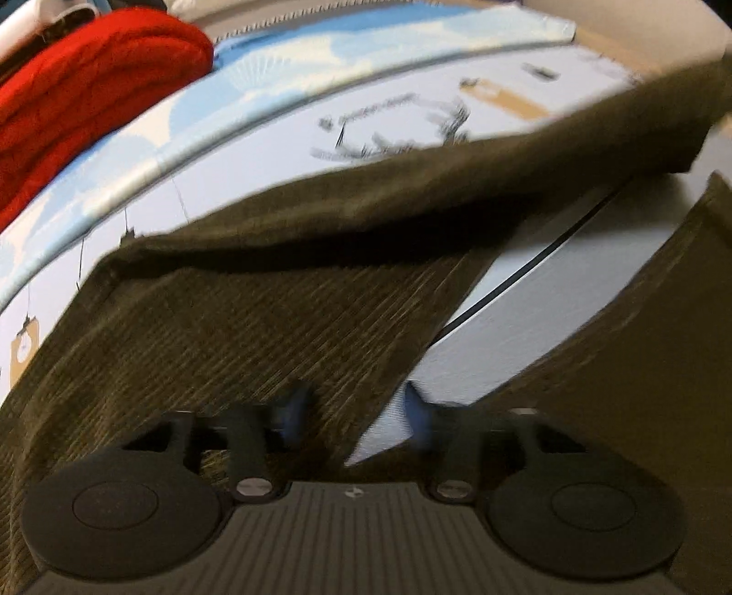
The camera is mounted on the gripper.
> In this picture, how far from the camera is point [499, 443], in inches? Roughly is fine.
3 in
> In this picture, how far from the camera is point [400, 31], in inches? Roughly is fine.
21 in
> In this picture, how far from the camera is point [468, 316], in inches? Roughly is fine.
6 in
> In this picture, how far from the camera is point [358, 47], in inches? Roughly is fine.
18 in
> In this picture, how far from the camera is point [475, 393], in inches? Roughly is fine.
5 in
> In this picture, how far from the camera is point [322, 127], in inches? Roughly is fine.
12 in
